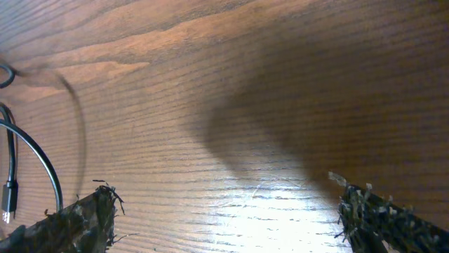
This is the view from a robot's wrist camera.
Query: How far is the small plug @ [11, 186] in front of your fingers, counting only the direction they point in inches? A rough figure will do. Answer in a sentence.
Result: Moving straight along its axis, the tool tip reaches the level of the small plug @ [11, 186] after 5 inches.
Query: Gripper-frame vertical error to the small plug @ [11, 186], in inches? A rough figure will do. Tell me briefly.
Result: Shift 3 inches down.
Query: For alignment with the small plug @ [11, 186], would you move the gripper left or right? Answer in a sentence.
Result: To reach the small plug @ [11, 186], the hand has to go left.
